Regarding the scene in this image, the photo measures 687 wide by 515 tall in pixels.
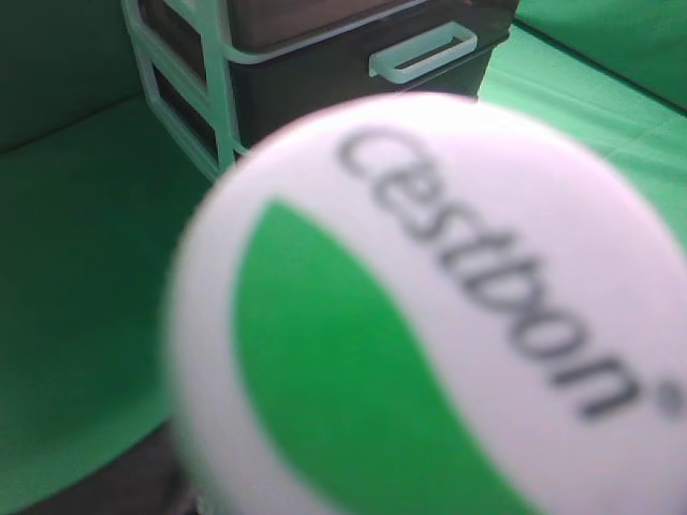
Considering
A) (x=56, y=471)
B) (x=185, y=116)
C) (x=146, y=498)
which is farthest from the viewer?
(x=185, y=116)

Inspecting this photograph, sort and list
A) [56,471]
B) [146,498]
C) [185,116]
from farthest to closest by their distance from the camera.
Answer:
[185,116] → [56,471] → [146,498]

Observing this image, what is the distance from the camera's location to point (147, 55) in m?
0.500

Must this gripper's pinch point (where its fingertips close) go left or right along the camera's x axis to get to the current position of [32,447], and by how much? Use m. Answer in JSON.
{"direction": "left", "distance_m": 0.213}

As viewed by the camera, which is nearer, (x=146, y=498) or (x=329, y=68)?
(x=146, y=498)

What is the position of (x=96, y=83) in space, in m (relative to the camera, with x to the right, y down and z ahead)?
(-0.255, -0.163, 0.541)

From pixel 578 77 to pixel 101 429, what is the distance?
24.34 inches

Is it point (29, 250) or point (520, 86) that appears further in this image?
point (520, 86)

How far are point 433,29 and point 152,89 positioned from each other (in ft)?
0.919

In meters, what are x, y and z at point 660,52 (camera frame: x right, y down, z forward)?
(0.348, -0.212, 0.589)

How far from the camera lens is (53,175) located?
0.488 metres

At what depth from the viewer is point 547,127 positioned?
586mm

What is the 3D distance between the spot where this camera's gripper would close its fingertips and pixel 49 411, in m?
0.339

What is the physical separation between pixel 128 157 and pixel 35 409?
242mm

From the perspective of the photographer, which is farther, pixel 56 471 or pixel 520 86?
pixel 520 86

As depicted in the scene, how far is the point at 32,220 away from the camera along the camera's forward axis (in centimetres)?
45.9

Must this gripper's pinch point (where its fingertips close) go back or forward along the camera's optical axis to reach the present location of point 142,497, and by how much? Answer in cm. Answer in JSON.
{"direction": "back", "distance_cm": 5.7}

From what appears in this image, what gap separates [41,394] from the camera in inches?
14.88

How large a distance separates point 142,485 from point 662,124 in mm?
681

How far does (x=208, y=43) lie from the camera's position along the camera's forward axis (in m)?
0.369

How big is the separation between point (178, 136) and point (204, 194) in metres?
0.069

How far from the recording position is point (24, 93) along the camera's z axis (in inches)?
20.01

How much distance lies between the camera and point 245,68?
36.9 centimetres

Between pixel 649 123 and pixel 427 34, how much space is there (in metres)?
0.319

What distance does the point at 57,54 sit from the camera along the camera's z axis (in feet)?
1.658

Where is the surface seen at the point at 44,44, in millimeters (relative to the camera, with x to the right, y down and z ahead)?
(-280, -184, 492)

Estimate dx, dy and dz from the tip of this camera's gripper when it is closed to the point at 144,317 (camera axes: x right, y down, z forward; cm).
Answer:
(-16.2, 2.6, 29.9)
